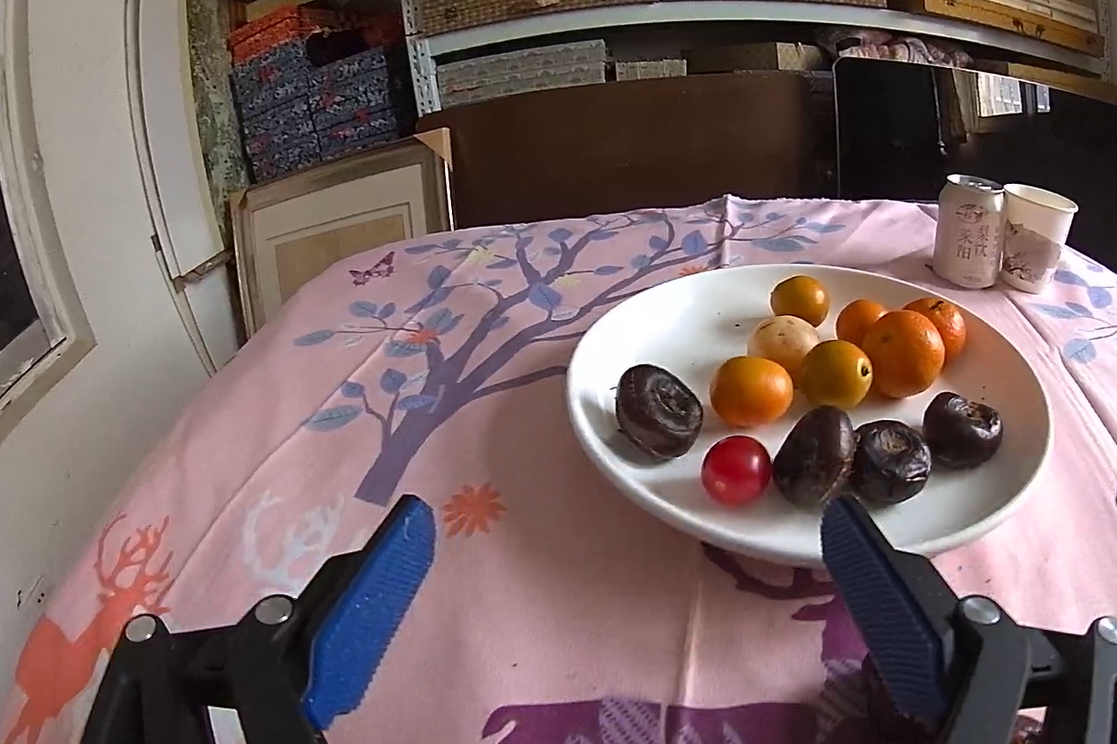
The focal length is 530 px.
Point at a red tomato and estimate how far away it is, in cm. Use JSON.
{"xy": [736, 472], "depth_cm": 20.3}
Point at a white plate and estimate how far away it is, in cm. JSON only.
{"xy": [688, 325], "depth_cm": 33.9}
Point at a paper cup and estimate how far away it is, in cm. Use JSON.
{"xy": [1037, 216], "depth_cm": 32.8}
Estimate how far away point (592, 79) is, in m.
1.076
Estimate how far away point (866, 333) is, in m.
0.268
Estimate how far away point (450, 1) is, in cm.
92.4
